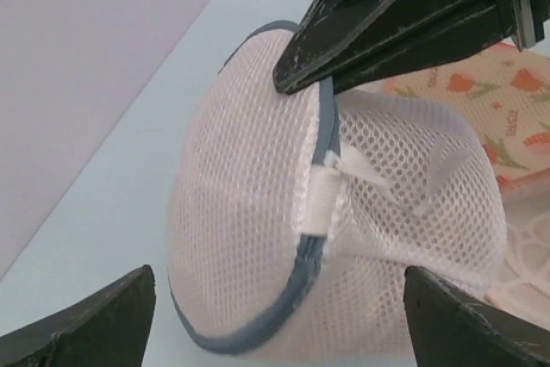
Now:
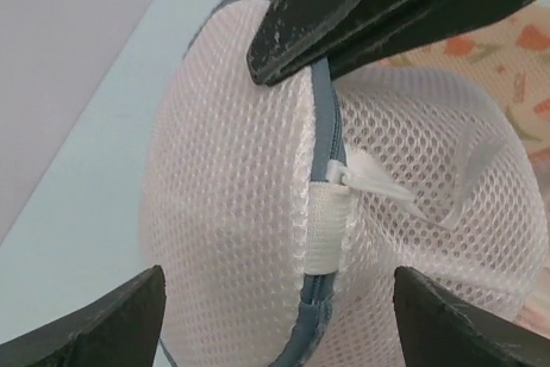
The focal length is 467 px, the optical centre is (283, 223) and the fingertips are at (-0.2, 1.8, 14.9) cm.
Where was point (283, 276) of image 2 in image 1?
[285, 234]
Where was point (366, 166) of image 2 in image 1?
[355, 159]
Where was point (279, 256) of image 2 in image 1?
[283, 219]
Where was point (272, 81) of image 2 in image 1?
[290, 91]
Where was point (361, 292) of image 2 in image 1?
[347, 268]
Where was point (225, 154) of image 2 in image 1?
[249, 144]
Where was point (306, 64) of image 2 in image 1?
[316, 80]
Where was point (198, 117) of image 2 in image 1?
[230, 116]
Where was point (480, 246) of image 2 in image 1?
[447, 241]
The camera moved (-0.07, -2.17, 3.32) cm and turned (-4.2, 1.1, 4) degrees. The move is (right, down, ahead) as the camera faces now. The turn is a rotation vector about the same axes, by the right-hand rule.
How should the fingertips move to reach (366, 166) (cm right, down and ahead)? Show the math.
In image 1: (355, 159)
Lens distortion: small
Without the rotation = (355, 159) rotated by (4.2, -1.1, -4) degrees = (341, 119)
Shift in y = 119 - 166 = -47 px
Pixels from centre = 119 - 223 = -104 px
Depth = (focal length · move down - pixels from centre · move ahead) / shift = (467 · (-2.17) - (-104) · 3.32) / (-47) = (-1013.39 - (-345.28)) / (-47) = -668.11 / (-47) = 14.2 cm
Right of the camera = (x - centre x) · depth / focal length = (366 - 283) · 14.2 / 467 = 2.5 cm
Down from the camera = (y - centre y) · depth / focal length = (166 - 223) · 14.2 / 467 = -1.7 cm
Offset = (right, down, depth) - fingertips = (2.5, -1.7, 14.2) - (-0.2, 1.8, 14.9) = (2.7, -3.5, -0.7) cm
Would closing now pinch that exact spot? no
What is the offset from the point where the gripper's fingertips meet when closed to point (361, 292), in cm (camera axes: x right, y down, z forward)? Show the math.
In image 1: (347, 268)
Lens distortion: small
Without the rotation = (347, 268) rotated by (4.2, -1.1, -4) degrees = (339, 229)
Shift in y = 229 - 292 = -63 px
Pixels from centre = 229 - 223 = 6 px
Depth = (focal length · move down - pixels from centre · move ahead) / shift = (467 · (-2.17) - 6 · 3.32) / (-63) = (-1013.39 - 19.92) / (-63) = -1033.31 / (-63) = 16.4 cm
Right of the camera = (x - centre x) · depth / focal length = (361 - 283) · 16.4 / 467 = 2.7 cm
Down from the camera = (y - centre y) · depth / focal length = (292 - 223) · 16.4 / 467 = 2.4 cm
Offset = (right, down, depth) - fingertips = (2.7, 2.4, 16.4) - (-0.2, 1.8, 14.9) = (2.9, 0.6, 1.5) cm
Would closing now pinch that exact spot? maybe
